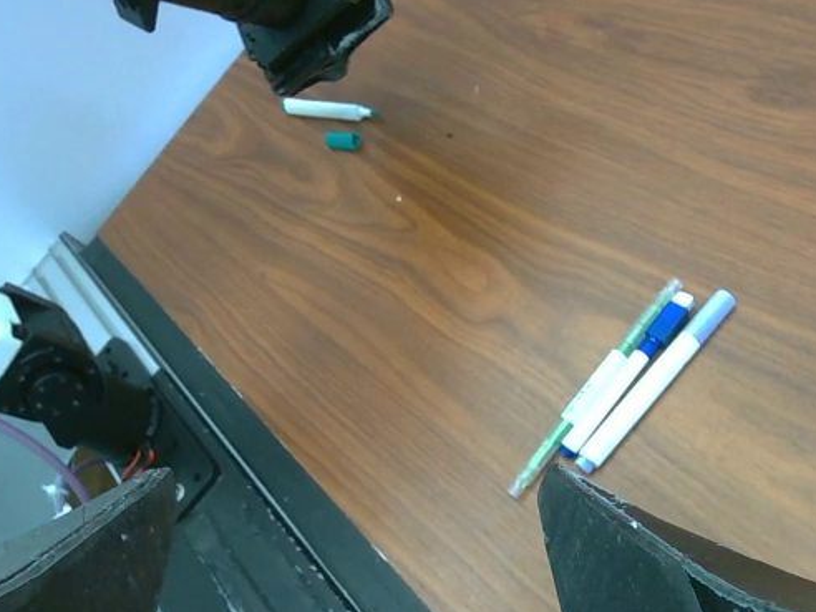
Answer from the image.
Prompt: to bring the small green pen cap at pixel (350, 143) to the blue cap at pixel (715, 310), closer to camera or farther from camera?
Options: farther | closer
Response: closer

Prompt: To get to the blue cap at pixel (715, 310) in this view, which way must the small green pen cap at pixel (350, 143) slide, left or right?
Options: right | left
Response: right

Prompt: The small green pen cap at pixel (350, 143) stays where it is. Does the blue cap at pixel (715, 310) need to move up or down in the image to get there?
Options: up | down
Response: up

